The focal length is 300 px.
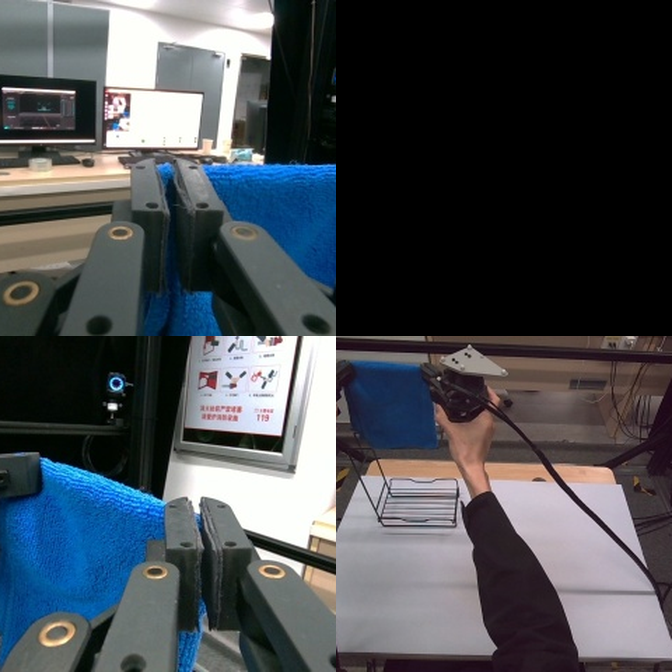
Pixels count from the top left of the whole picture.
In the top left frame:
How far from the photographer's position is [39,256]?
1302mm

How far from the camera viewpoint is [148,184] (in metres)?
0.09

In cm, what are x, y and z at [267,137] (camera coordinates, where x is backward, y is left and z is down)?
(-145.0, -45.2, -13.8)

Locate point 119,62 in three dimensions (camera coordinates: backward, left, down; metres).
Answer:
(-3.980, 0.646, -1.402)

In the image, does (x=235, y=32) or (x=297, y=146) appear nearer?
(x=297, y=146)

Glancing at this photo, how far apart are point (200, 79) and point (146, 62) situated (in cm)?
107.3

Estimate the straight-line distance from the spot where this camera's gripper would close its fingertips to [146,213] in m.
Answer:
0.04

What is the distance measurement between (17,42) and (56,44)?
21.5 centimetres

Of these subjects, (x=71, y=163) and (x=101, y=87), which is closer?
(x=71, y=163)

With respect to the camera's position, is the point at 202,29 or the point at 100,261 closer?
the point at 100,261

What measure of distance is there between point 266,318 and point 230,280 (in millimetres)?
15

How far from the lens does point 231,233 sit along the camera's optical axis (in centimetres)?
7.3

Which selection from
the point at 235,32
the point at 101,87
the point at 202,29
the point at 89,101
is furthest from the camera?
the point at 235,32

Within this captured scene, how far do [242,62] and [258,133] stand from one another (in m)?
3.38

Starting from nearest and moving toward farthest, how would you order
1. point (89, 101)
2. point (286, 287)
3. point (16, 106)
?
1. point (286, 287)
2. point (16, 106)
3. point (89, 101)

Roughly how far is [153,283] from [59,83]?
5.387ft

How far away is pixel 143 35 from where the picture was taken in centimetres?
405.9

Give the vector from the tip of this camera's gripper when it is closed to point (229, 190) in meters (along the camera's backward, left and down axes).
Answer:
(-0.024, -0.030, 0.003)

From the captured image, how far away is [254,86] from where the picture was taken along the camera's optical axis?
18.075 ft

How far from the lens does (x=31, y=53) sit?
1635mm

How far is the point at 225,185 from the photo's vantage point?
0.447 ft

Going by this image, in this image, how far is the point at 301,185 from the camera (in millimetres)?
159

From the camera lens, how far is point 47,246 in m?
1.31

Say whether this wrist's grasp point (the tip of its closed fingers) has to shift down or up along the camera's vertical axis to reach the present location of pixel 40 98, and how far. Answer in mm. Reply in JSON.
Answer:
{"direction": "up", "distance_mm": 368}

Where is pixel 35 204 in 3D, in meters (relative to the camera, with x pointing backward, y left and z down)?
(-1.202, 0.547, 0.154)

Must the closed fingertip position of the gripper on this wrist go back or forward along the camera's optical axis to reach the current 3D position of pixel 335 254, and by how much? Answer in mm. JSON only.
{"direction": "forward", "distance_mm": 61}

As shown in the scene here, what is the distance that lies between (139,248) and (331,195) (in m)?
0.14
